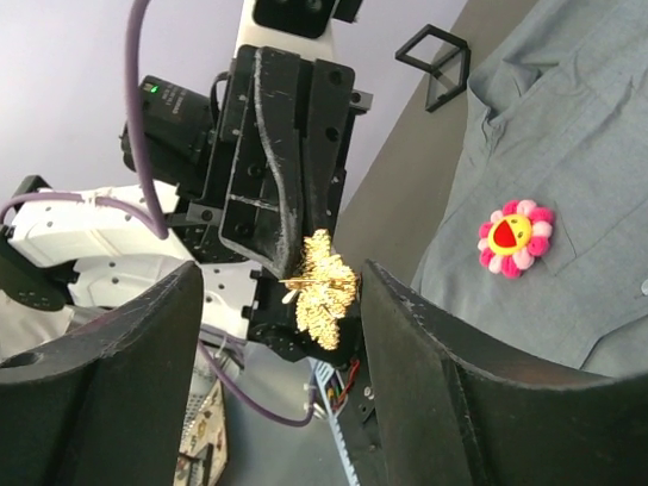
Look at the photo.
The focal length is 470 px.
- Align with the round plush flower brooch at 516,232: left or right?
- right
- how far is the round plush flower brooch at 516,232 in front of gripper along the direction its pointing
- 155 mm
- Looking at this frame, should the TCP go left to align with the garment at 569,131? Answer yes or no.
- no
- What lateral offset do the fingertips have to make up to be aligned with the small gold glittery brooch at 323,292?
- right 14 mm
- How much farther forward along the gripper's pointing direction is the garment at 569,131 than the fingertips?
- 230 mm
